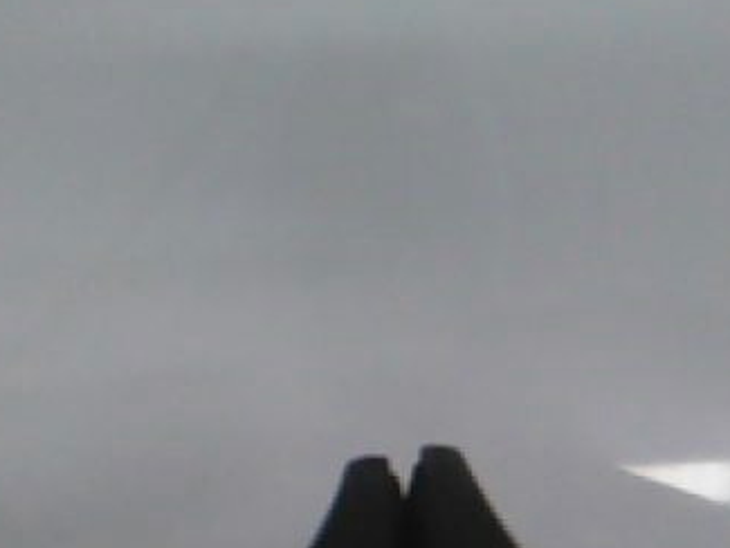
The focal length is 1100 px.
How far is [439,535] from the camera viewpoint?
0.311 ft

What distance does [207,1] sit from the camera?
180 mm

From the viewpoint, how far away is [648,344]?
0.17m

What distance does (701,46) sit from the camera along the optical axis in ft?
0.56

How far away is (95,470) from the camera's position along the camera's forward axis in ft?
0.58

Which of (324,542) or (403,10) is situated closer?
(324,542)

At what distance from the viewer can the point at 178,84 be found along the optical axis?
180mm

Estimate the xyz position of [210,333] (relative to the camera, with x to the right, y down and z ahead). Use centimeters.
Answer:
(-2.5, 0.9, 17.7)

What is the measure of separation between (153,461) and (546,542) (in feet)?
0.20

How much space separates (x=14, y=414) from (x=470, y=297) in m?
0.07

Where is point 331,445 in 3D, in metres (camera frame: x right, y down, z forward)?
(-0.005, 0.027, 0.173)

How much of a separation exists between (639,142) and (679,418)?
1.69 inches

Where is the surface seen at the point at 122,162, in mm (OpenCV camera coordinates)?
(-39, -18, 180)

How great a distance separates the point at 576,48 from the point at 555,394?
5.4 cm

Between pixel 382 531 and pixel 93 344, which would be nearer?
pixel 382 531

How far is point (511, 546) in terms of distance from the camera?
0.305ft

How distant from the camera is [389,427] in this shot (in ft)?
0.56

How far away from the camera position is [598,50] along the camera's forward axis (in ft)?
0.56

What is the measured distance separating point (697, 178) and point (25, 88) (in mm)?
109

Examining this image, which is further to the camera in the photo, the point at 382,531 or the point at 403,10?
the point at 403,10

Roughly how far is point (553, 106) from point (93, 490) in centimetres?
9.4
